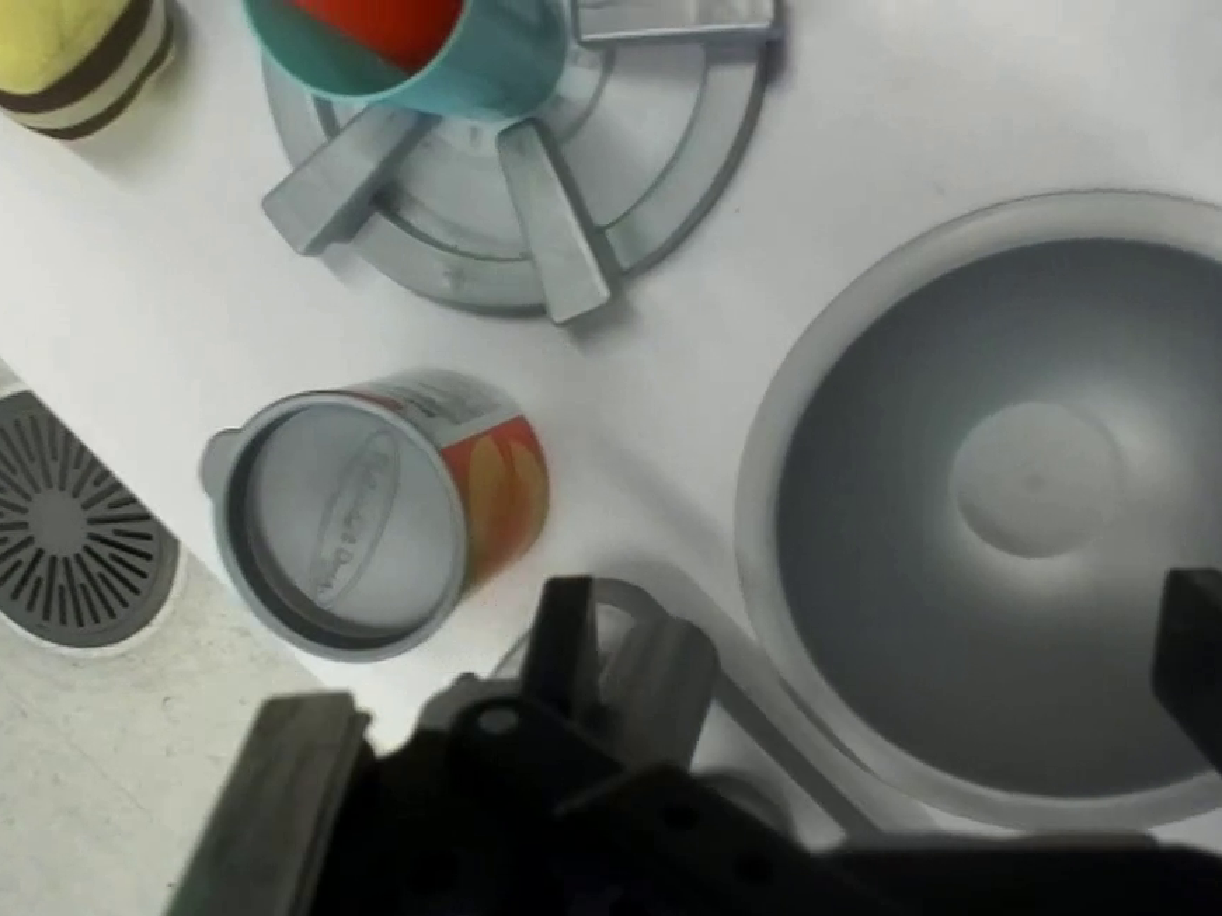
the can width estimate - 8.4cm
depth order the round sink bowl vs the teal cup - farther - the round sink bowl
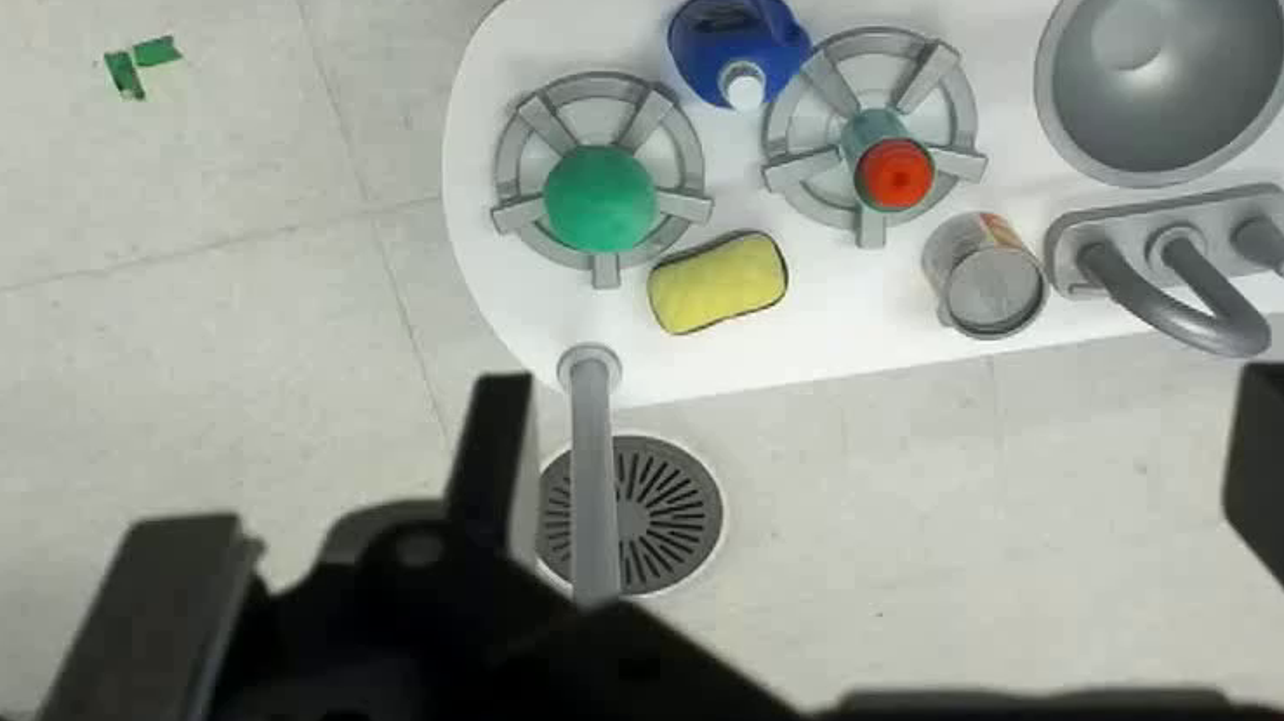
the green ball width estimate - 6.8cm
